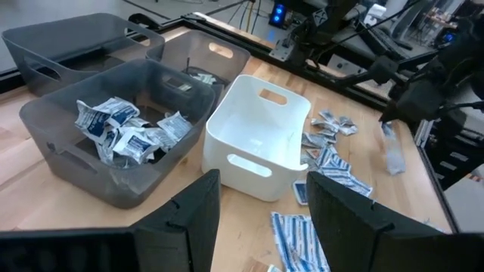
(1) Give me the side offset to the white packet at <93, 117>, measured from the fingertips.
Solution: 0.202m left
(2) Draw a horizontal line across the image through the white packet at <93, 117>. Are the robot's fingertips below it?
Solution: yes
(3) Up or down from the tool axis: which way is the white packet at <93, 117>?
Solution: down
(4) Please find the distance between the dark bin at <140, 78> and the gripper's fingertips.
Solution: ~0.345m
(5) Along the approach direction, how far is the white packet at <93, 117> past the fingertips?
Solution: ~0.201m
